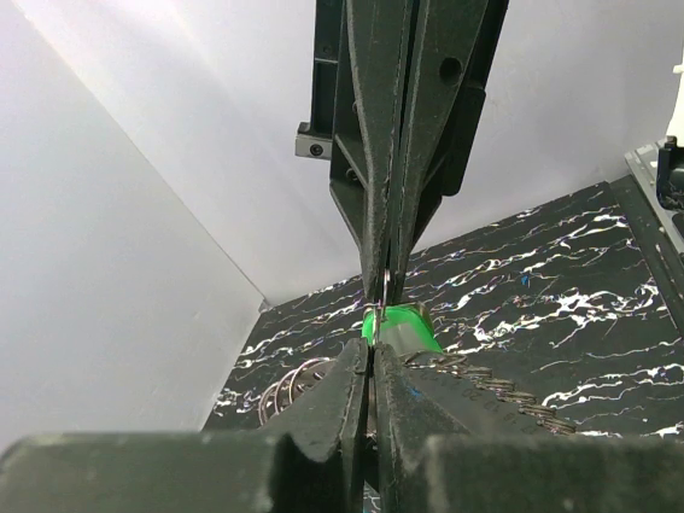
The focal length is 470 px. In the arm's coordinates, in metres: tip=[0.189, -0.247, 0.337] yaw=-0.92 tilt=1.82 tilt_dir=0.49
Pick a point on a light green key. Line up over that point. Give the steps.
Light green key: pixel (401, 327)
Spot straight below the gripper: (371, 351)
Offset right in the picture ≈ 0.010 m
Offset up in the picture ≈ 0.007 m
Picture right, in the arm's axes = (cos(yaw), sin(yaw)) = (cos(-0.92), sin(-0.92)) = (0.606, -0.796)
Picture up, in the arm's axes = (-sin(yaw), cos(yaw)) = (0.796, 0.606)
Move = offset right · picture right + offset up · picture up = 0.010 · (0.606, -0.796) + 0.007 · (0.796, 0.606) = (0.012, -0.004) m
Goal = tip + move = (0.189, -0.247) + (0.012, -0.004) = (0.201, -0.251) m
Distance to move = √(0.012² + (-0.004)²) = 0.013 m
Lined up before the move (within 0.02 m)? 0.013 < 0.02, so yes
